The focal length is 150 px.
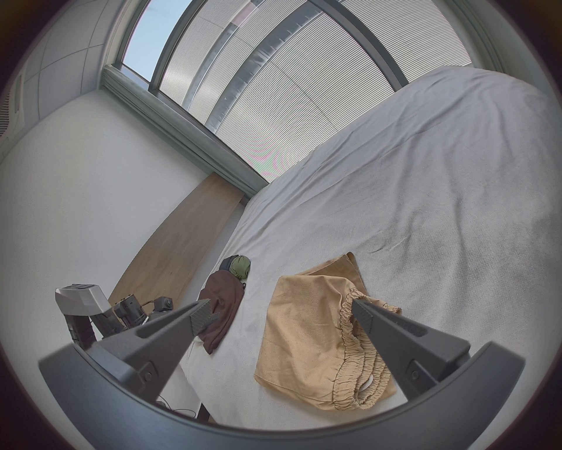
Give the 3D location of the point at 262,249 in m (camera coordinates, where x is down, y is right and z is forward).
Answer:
(0.101, -0.074, 0.617)

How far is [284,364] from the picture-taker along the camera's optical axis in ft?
0.593

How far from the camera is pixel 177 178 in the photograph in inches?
46.18

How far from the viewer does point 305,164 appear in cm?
92.9

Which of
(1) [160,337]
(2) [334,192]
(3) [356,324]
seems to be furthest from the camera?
(2) [334,192]

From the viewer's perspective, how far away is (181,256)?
0.914 meters

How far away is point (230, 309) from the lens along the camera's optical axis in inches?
19.05

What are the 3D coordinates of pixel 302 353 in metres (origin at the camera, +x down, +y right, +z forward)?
(0.182, 0.031, 0.175)

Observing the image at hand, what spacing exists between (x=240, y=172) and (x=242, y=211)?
370 mm

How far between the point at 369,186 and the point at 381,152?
0.508 ft

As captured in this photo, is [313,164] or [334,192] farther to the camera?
[313,164]

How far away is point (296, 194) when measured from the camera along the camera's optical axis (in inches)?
27.48

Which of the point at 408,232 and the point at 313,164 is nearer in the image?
the point at 408,232

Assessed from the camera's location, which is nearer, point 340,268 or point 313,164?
point 340,268

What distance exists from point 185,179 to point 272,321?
56.00 inches

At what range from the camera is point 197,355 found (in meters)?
0.448

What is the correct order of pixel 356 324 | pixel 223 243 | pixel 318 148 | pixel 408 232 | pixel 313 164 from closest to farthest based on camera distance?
pixel 356 324 < pixel 408 232 < pixel 313 164 < pixel 318 148 < pixel 223 243

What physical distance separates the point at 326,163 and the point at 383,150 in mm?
304

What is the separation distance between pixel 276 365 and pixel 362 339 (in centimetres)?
14.3

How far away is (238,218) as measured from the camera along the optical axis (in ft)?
4.530

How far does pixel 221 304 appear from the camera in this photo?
0.501 m

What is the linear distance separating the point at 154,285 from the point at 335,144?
1.353 m

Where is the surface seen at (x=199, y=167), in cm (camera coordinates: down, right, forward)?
(-57.8, -81.5, 136.3)
